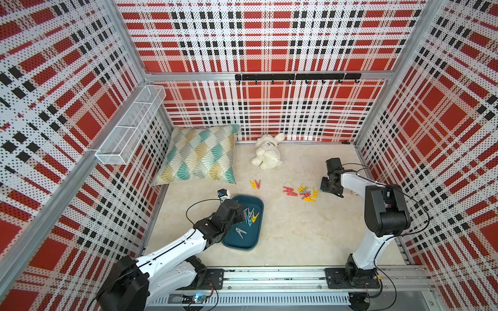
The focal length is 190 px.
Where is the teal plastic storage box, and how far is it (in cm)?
(247, 236), 86.1 cm
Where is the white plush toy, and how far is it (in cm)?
(267, 156), 104.6 cm
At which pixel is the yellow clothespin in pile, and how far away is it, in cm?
(307, 198), 97.1 cm
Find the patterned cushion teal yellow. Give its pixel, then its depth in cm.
(202, 153), 95.8 cm
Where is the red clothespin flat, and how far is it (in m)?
(290, 190), 1.005 m
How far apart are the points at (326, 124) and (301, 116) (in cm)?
17.2
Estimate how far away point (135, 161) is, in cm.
87.1
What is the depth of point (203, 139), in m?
1.02
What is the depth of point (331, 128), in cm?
121.6
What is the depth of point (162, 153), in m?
1.10
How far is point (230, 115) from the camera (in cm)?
115.0
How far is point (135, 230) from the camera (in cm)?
85.8
